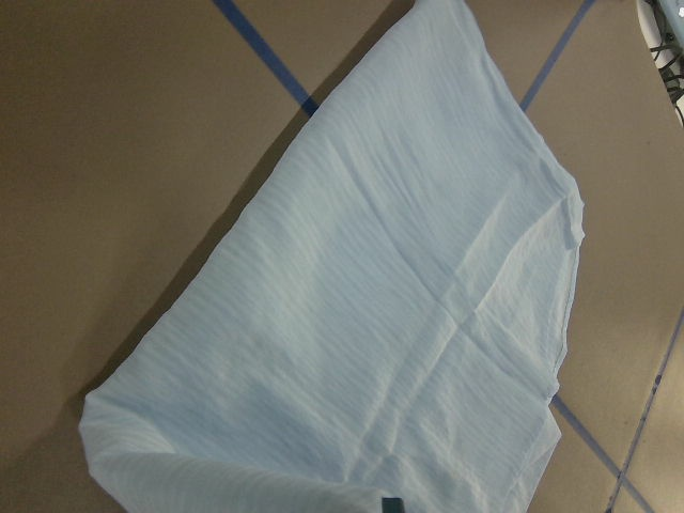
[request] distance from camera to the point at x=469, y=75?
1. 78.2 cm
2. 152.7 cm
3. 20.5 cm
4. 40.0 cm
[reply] 4.
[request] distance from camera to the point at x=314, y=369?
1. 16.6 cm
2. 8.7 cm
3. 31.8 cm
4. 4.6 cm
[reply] 3.
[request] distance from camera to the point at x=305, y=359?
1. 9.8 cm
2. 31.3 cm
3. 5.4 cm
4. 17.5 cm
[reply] 2.
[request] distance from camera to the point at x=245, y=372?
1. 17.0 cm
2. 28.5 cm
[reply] 2.
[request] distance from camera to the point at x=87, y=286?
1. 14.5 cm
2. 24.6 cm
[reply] 2.
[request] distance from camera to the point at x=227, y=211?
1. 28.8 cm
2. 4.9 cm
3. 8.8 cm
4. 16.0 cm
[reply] 1.
